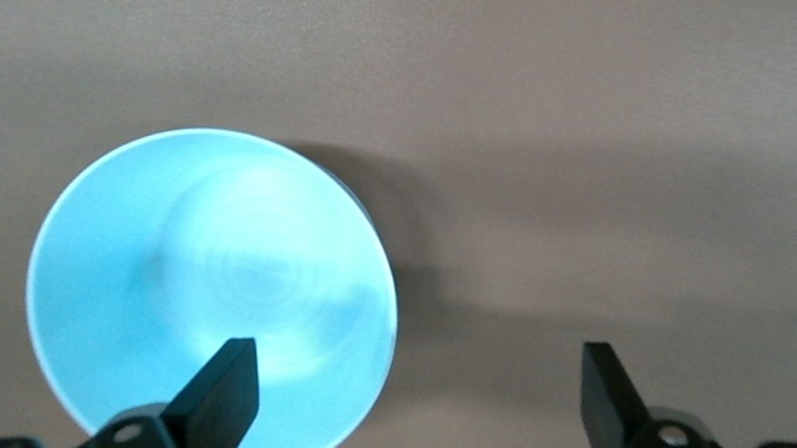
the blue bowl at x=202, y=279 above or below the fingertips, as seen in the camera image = above
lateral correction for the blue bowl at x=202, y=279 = left
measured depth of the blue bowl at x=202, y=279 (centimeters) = 21.7
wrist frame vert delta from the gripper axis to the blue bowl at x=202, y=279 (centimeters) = up by 0.3
